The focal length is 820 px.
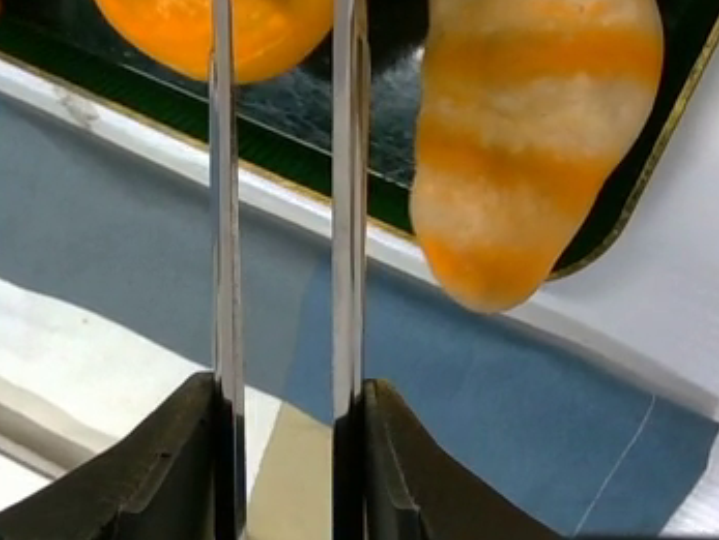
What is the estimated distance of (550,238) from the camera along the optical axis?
21.3cm

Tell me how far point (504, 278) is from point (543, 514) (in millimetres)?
95

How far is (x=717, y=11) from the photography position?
0.686 ft

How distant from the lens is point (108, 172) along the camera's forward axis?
28.6cm

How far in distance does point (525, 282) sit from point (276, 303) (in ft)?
0.309

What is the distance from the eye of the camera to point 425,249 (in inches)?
8.82

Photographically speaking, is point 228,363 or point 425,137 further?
point 425,137

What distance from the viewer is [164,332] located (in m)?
0.299

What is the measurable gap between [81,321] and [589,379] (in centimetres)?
18.8

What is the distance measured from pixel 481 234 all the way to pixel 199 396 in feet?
0.340

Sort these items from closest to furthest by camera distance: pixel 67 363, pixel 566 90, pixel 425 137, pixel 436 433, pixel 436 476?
pixel 436 476
pixel 566 90
pixel 425 137
pixel 436 433
pixel 67 363

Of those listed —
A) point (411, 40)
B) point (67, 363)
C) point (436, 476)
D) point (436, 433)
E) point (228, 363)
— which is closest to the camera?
point (436, 476)

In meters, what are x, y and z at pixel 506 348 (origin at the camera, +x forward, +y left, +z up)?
(0.253, -0.045, -0.024)

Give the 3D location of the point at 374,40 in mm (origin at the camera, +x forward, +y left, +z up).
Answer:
(250, -4, 70)

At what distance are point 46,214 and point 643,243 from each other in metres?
0.209

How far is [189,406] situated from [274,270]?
15.0 cm

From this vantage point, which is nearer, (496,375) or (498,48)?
(498,48)

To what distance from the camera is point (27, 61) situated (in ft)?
0.902

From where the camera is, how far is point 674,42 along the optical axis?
22.1cm

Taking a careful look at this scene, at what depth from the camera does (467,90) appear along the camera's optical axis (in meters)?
0.207

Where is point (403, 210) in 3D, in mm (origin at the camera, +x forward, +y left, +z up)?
(255, -13, 19)

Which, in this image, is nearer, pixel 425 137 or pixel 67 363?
pixel 425 137

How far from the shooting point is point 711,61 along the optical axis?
229mm
